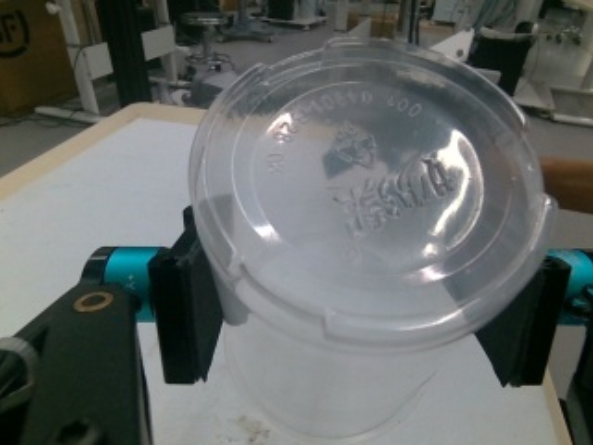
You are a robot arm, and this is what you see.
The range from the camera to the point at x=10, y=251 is 0.35m.
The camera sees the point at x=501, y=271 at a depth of 0.07m.
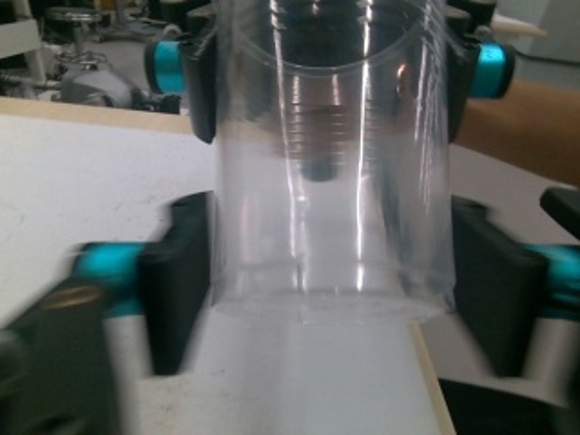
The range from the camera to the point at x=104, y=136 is 0.47m.
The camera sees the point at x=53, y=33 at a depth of 2.80m.
